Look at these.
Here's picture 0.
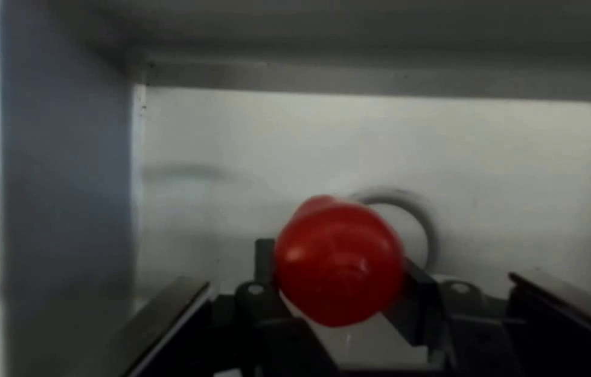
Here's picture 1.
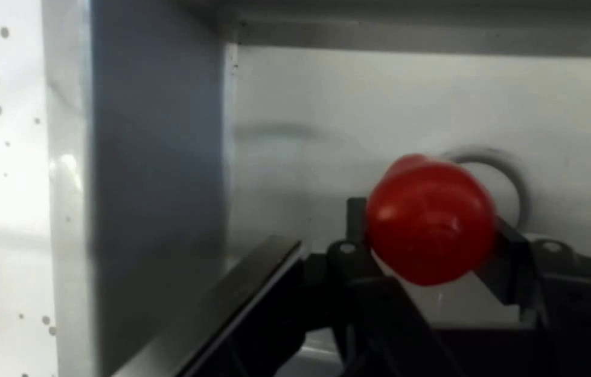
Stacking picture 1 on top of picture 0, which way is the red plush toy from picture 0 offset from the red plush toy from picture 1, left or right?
left

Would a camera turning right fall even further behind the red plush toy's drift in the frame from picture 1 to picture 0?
yes

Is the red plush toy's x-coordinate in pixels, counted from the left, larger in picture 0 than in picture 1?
no

